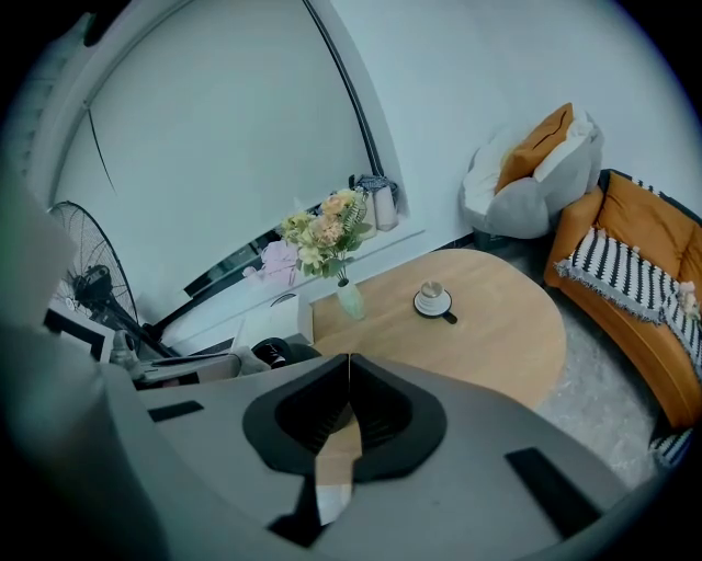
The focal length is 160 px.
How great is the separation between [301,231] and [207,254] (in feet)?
3.30

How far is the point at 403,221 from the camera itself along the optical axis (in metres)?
0.88

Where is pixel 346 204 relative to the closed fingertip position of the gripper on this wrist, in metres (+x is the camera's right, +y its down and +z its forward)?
(-0.006, -0.177, 0.148)

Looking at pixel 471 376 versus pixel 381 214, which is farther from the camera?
pixel 381 214

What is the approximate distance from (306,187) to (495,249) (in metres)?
1.29

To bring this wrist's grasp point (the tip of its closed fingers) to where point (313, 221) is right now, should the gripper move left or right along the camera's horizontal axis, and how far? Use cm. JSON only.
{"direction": "left", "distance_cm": 6.7}

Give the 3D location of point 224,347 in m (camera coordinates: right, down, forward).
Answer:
(-1.056, 0.549, 1.090)

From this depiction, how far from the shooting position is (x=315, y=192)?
2.947ft

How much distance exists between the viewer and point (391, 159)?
29.39 inches

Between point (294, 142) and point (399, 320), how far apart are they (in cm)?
100.3

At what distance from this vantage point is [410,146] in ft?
2.15

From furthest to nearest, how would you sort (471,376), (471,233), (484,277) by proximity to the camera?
(471,233) → (484,277) → (471,376)

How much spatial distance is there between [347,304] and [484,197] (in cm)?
81.7

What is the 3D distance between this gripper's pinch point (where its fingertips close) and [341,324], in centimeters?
33.4

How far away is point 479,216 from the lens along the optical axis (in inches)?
24.51

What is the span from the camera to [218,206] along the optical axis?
75.5 centimetres

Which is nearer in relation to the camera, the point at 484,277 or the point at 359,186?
the point at 484,277

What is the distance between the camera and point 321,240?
0.28 meters

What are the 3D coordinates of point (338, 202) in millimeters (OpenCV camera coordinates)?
(-25, -126, 250)

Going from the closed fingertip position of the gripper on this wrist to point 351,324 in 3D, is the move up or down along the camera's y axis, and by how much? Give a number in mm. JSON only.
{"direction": "down", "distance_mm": 62}

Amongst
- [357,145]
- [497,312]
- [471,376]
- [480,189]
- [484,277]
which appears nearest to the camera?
[471,376]

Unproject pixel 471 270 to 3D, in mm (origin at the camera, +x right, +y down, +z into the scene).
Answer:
(321, -29, 398)

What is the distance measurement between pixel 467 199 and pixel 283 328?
3.199 ft

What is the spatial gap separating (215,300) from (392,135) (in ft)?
5.15

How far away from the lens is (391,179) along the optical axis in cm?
86.4

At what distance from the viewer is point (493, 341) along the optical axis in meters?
0.26

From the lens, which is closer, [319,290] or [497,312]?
[497,312]
